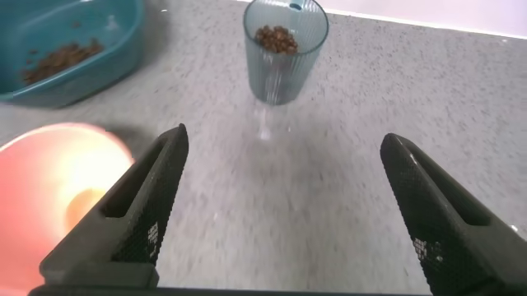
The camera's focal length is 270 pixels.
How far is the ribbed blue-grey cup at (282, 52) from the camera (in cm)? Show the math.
Actual size: about 7.3 cm
Opposite edges: (246, 52), (319, 52)
Apparent size = 319 - 246 = 73 px
Distance = focal length * actual size / apparent size = 270 * 7.3 / 73 = 27.0 cm
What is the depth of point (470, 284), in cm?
6.9
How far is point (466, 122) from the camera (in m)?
0.360
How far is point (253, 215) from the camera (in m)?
0.302
